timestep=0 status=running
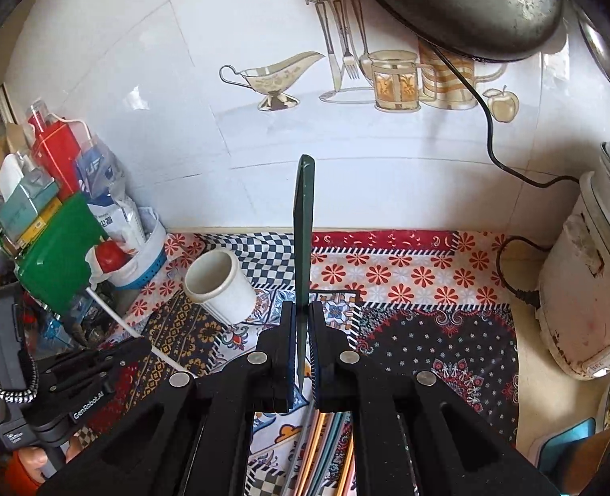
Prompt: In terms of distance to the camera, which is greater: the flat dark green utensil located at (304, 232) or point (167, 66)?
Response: point (167, 66)

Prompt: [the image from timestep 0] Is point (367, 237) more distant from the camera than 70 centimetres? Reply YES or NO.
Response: NO

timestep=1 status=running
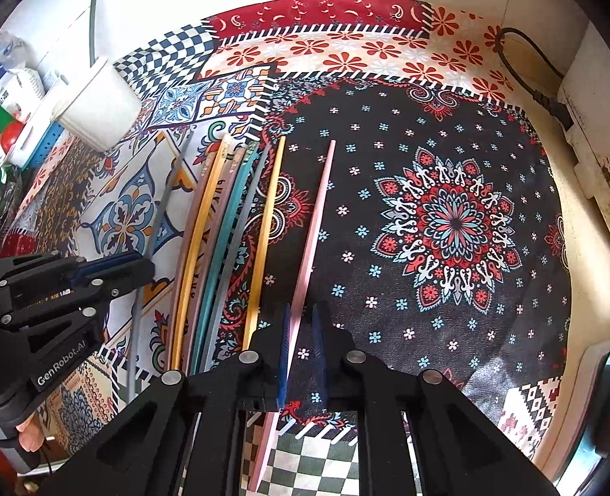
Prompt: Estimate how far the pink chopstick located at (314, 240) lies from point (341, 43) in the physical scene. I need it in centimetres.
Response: 21.4

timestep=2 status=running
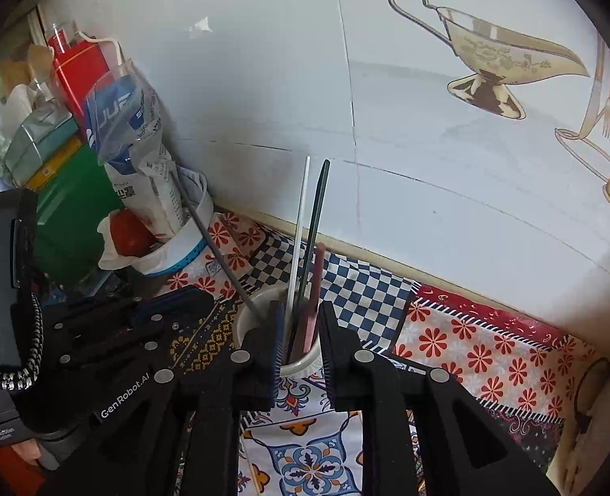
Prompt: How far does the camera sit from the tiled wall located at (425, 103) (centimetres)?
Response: 13.3

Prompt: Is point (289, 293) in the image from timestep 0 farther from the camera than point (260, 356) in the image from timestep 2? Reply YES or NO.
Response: YES

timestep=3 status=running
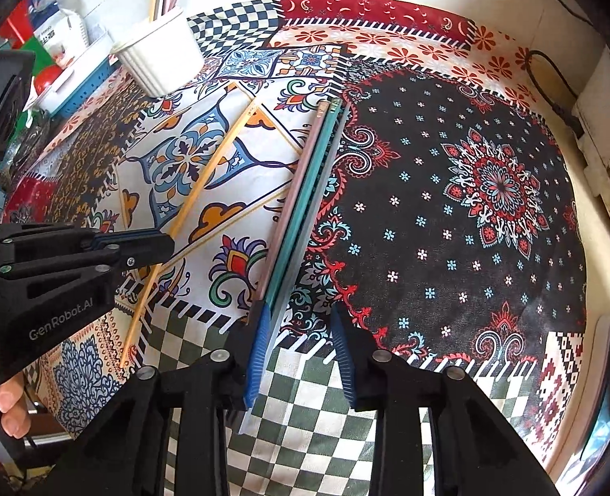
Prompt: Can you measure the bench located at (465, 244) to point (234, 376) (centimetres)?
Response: 14.2

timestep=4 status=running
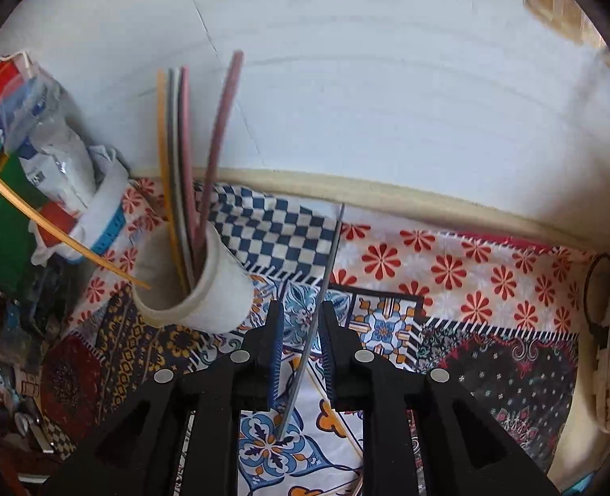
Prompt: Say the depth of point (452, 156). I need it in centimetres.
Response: 17.0

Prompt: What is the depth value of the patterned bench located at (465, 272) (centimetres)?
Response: 21.7

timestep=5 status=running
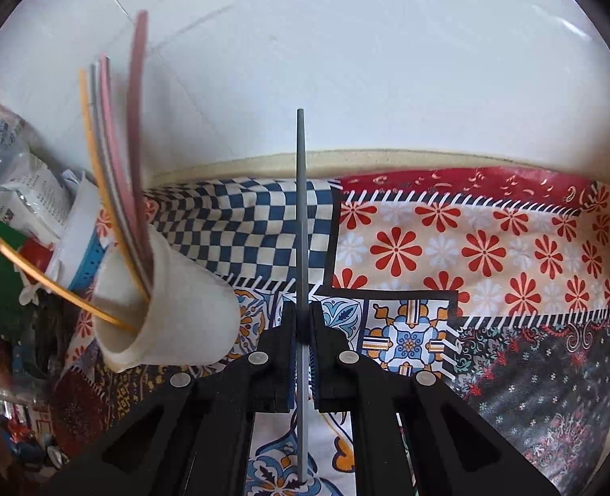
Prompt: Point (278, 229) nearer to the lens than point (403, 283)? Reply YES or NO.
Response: NO

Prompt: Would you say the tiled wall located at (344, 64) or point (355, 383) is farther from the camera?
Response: tiled wall located at (344, 64)

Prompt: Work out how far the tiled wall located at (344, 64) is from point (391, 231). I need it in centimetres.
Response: 12.7

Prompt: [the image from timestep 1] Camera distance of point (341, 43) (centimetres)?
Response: 18.7

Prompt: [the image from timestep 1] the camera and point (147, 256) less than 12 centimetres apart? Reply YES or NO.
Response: NO

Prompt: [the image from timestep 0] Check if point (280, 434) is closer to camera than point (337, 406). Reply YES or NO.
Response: NO

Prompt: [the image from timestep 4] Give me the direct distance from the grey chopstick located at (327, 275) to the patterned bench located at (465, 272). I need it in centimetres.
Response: 14.7

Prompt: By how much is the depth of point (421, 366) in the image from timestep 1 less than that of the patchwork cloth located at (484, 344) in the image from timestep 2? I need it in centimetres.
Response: 13.2

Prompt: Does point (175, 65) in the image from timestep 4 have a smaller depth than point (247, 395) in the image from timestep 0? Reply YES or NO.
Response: NO

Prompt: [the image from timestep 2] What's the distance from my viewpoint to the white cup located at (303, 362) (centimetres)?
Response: 19.6

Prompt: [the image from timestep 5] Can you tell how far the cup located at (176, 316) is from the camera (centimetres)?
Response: 12.4

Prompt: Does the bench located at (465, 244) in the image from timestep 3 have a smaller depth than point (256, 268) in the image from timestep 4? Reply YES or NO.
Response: YES

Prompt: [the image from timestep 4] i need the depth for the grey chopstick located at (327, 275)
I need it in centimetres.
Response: 24.4

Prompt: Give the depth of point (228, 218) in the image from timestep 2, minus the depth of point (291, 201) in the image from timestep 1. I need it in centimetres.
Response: 25.0

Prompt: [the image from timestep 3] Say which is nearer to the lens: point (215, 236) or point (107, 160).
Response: point (215, 236)

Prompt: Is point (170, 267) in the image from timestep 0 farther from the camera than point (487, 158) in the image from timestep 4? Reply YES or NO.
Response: YES

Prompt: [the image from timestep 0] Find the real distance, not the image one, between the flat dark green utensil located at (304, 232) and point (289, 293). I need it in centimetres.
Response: 31.2

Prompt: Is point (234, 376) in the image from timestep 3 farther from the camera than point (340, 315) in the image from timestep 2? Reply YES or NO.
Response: NO

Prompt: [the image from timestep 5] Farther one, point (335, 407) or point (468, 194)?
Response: point (468, 194)

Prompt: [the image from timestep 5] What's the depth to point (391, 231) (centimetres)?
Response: 18.6

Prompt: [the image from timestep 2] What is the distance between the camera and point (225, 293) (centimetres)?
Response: 35.1

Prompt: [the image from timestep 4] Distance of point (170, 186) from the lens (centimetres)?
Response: 16.7

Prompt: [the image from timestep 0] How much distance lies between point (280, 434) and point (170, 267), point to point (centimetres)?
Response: 40.9

